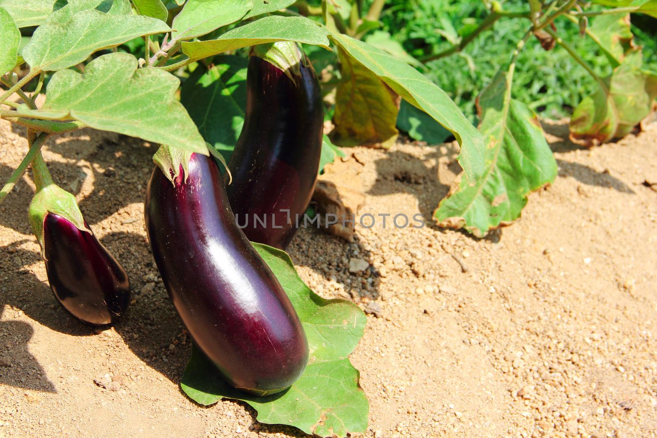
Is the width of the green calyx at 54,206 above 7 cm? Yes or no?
No
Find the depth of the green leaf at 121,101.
49.7 cm
